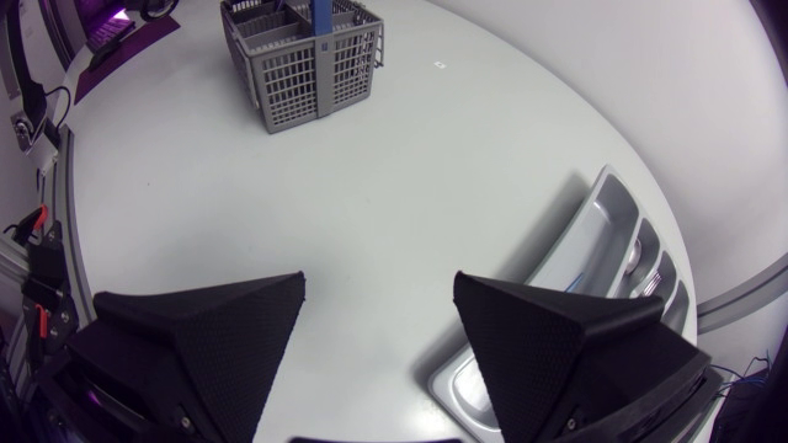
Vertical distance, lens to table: 24.7 cm
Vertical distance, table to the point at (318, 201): 0.0 cm
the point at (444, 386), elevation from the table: 3.2 cm
